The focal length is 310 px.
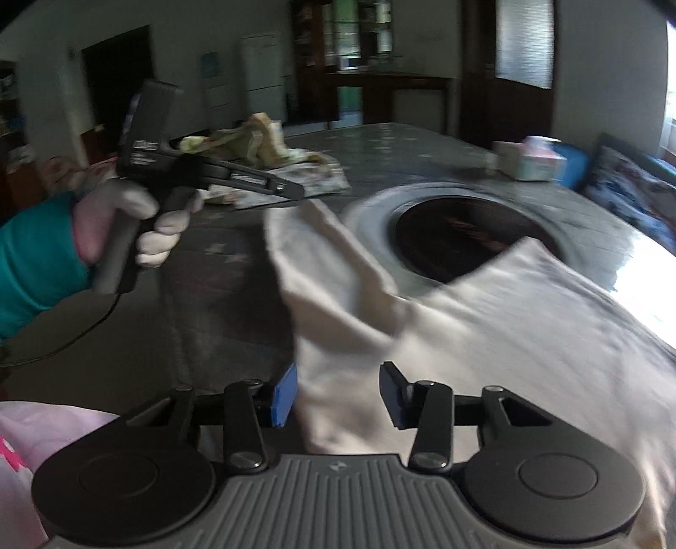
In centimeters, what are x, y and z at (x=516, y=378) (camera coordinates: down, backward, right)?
(6.1, -19.4, 12.8)

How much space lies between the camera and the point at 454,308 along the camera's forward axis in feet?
0.806

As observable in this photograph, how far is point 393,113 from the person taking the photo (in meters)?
2.628

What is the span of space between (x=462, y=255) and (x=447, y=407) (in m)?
0.275

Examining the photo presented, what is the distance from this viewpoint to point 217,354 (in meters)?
0.234

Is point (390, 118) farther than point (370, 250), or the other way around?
point (390, 118)

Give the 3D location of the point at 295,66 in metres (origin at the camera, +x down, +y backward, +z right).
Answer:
(-3.328, -3.724, -0.628)

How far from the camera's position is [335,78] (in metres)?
2.261

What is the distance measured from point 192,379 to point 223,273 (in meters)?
0.130

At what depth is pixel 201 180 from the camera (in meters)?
0.214

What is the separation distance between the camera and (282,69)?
3596 mm

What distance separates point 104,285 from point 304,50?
4.739 meters

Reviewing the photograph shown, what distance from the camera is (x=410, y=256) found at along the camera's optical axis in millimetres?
323

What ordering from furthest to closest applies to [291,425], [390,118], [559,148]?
[390,118]
[559,148]
[291,425]

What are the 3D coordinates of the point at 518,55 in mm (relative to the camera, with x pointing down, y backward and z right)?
(-1871, -1623, 1425)

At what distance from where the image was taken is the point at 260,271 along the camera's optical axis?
310mm

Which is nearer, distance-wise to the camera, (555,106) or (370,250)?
(370,250)

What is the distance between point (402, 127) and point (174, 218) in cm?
74.1

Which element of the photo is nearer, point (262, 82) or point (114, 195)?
point (114, 195)

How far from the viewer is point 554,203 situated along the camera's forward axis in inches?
16.49

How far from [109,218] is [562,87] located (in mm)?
2292

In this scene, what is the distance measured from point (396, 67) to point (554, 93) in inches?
54.05

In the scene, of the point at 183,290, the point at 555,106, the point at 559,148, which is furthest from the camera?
the point at 555,106
